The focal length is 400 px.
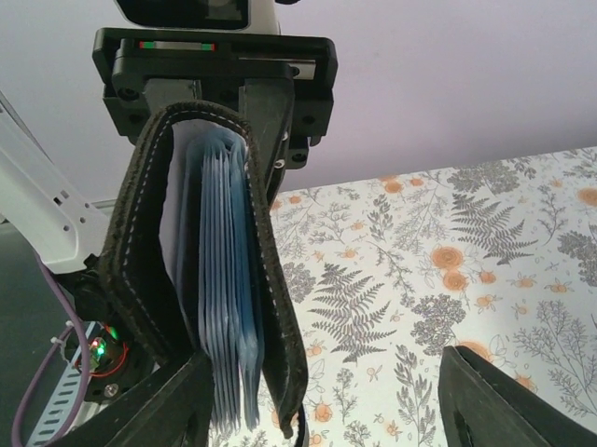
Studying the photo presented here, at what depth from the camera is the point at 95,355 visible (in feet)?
1.61

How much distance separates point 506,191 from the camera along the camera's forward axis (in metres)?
0.59

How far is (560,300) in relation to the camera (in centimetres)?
43.3

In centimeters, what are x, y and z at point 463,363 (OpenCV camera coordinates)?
(3.5, 3.0, 8.2)

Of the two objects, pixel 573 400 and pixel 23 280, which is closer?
pixel 573 400

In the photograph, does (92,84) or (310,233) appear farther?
(92,84)

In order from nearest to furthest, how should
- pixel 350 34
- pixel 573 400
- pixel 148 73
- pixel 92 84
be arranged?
pixel 148 73, pixel 573 400, pixel 350 34, pixel 92 84

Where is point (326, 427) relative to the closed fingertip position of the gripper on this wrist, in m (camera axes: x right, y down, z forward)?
(0.020, 0.166, 0.294)

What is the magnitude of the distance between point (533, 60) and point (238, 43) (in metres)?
0.58

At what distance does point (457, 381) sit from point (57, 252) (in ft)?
1.37

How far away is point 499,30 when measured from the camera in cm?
55.8

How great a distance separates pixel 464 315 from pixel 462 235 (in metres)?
0.13

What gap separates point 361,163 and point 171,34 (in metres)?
0.57

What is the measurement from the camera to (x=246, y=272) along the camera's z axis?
0.09 m

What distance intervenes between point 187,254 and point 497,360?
1.329 feet

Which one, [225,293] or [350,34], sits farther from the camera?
[350,34]

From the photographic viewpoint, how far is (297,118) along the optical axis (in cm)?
19.5

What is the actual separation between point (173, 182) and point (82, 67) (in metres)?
0.66

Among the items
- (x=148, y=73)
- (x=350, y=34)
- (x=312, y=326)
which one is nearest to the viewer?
(x=148, y=73)

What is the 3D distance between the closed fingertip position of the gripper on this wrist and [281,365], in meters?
0.01

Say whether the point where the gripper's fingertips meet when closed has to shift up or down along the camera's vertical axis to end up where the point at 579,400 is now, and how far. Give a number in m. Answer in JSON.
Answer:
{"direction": "down", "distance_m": 0.131}

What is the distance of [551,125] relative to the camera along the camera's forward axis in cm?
64.5

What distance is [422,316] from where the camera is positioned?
0.46 m

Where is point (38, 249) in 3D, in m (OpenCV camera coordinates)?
(-0.253, 0.025, 0.404)

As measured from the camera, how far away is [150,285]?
0.276 ft

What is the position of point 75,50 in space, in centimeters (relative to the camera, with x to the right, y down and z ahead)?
(-33.5, -26.0, 62.0)

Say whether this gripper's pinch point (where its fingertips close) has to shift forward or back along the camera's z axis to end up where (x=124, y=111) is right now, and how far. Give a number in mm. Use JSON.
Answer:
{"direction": "forward", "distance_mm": 83}
